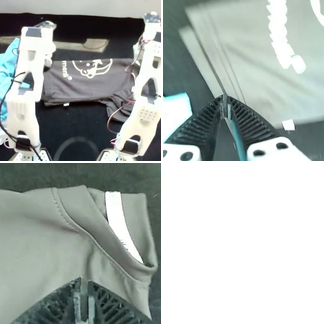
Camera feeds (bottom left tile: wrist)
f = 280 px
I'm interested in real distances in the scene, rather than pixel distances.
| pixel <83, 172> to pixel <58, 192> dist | 5 centimetres |
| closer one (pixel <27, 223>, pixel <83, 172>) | pixel <27, 223> |
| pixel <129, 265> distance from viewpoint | 16 centimetres |
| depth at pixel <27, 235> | 17 centimetres |
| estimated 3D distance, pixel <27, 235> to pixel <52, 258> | 2 centimetres |
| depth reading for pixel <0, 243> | 17 centimetres |
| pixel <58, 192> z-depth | 16 centimetres |
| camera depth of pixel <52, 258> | 17 centimetres |
